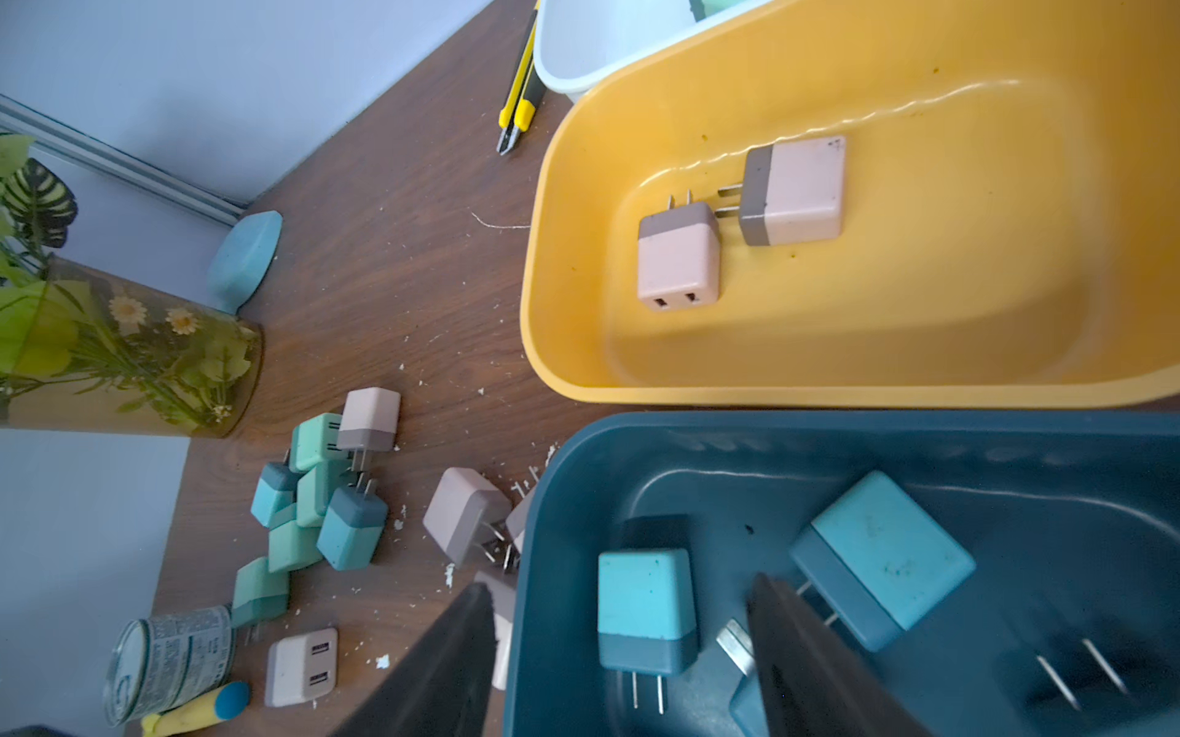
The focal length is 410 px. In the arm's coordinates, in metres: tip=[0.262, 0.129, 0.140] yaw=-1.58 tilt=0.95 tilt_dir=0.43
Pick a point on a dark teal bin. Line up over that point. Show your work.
Dark teal bin: pixel (1051, 489)
Going straight down, the gripper lands at: (742, 575)
Offset right in the image ≈ 0.114 m
Offset up in the image ≈ 0.031 m
Image right, in the arm's axes = (cos(yaw), sin(yaw)) = (cos(-1.58), sin(-1.58)) = (-0.009, -1.000)
Image up, in the arm's axes = (-sin(yaw), cos(yaw)) = (1.000, -0.009)
Move = offset right × image right + offset up × image up = 0.114 × (-0.009, -1.000) + 0.031 × (1.000, -0.009) = (0.030, -0.114) m
New position = tip + move = (0.262, 0.129) + (0.030, -0.114) = (0.292, 0.015) m
Length of the move = √(0.030² + (-0.114)²) = 0.118 m
Lined up to begin with (within 0.02 m)? 0.118 ≥ 0.02, so no
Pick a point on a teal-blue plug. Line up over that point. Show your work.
Teal-blue plug: pixel (645, 579)
Going straight down, the gripper lands at: (742, 575)
Offset right in the image ≈ -0.037 m
Offset up in the image ≈ -0.001 m
Image right, in the arm's axes = (cos(yaw), sin(yaw)) = (cos(-1.58), sin(-1.58)) = (-0.009, -1.000)
Image up, in the arm's axes = (-sin(yaw), cos(yaw)) = (1.000, -0.009)
Move = offset right × image right + offset up × image up = -0.037 × (-0.009, -1.000) + (-0.001) × (1.000, -0.009) = (-0.001, 0.037) m
New position = tip + move = (0.262, 0.129) + (-0.001, 0.037) = (0.261, 0.166) m
Length of the move = √((-0.001)² + 0.037²) = 0.037 m
Lined up to begin with (within 0.02 m)? 0.037 ≥ 0.02, so no
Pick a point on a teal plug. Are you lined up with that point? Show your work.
Teal plug: pixel (354, 523)
Going straight down, the gripper lands at: (742, 575)
Offset right in the image ≈ -0.279 m
Offset up in the image ≈ 0.022 m
Image right, in the arm's axes = (cos(yaw), sin(yaw)) = (cos(-1.58), sin(-1.58)) = (-0.009, -1.000)
Image up, in the arm's axes = (-sin(yaw), cos(yaw)) = (1.000, -0.009)
Move = offset right × image right + offset up × image up = -0.279 × (-0.009, -1.000) + 0.022 × (1.000, -0.009) = (0.025, 0.279) m
New position = tip + move = (0.262, 0.129) + (0.025, 0.279) = (0.287, 0.408) m
Length of the move = √(0.025² + 0.279²) = 0.280 m
Lined up (within 0.02 m)? 0.280 ≥ 0.02, so no
